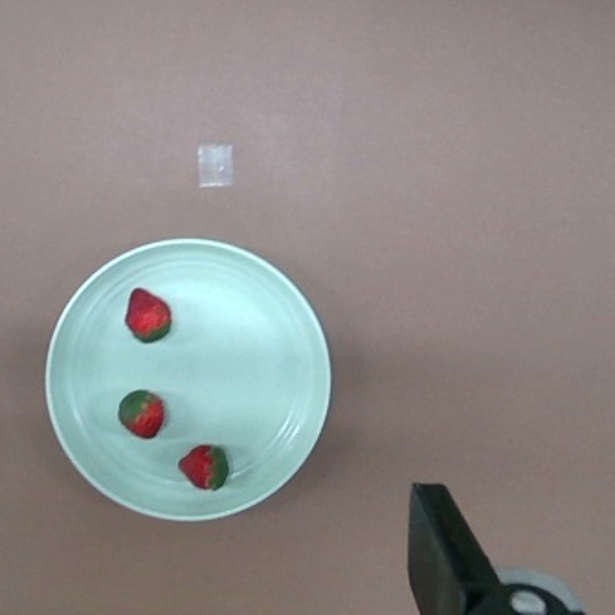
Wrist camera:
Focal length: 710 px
Question: Which vertical edge of the frame is the closest one to the strawberry located at (206,465), left or right?
Answer: Left

Question: If you push the strawberry located at (206,465) toward the centre of the photo, on which side of it are you, right or left?
Answer: Left

